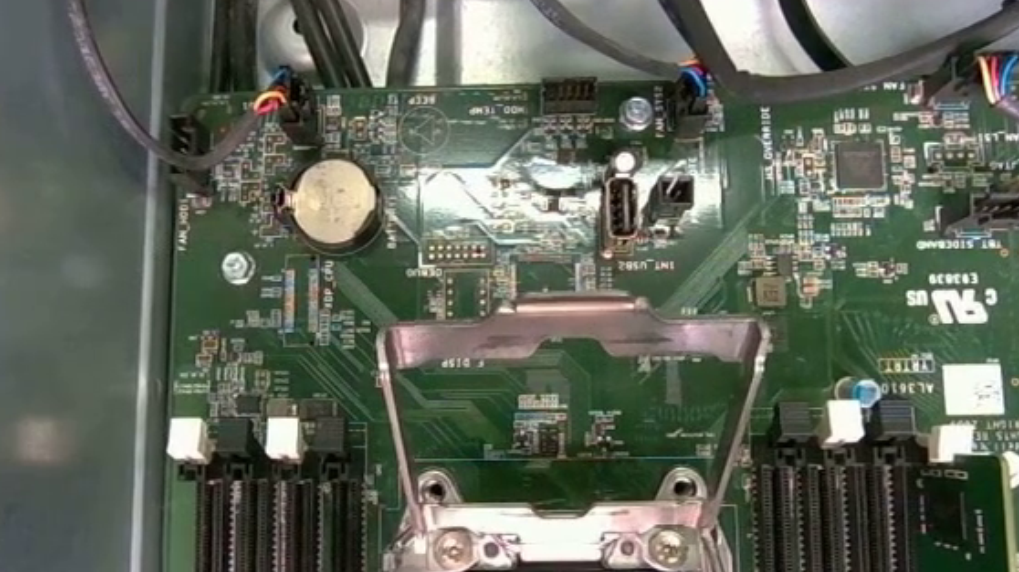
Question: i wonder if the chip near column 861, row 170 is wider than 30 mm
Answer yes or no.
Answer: no

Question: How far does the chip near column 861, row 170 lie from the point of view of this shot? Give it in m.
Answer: 0.168 m

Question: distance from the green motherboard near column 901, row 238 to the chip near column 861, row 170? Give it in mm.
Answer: 18 mm

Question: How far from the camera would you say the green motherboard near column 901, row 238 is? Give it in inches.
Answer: 6.6 in

